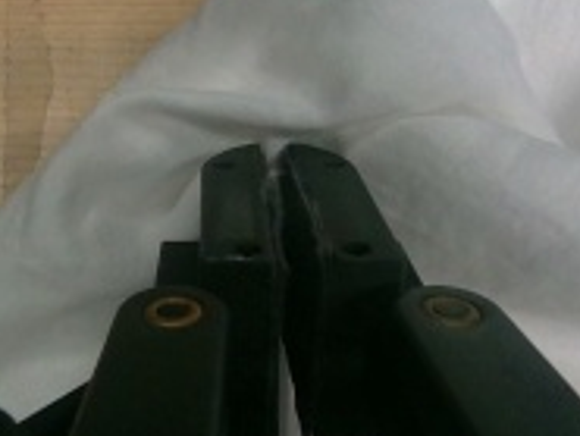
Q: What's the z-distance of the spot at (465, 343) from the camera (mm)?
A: 70 millimetres
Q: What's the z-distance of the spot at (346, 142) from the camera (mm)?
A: 112 millimetres
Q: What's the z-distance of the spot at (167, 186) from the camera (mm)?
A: 103 millimetres
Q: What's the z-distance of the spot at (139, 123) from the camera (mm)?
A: 104 millimetres
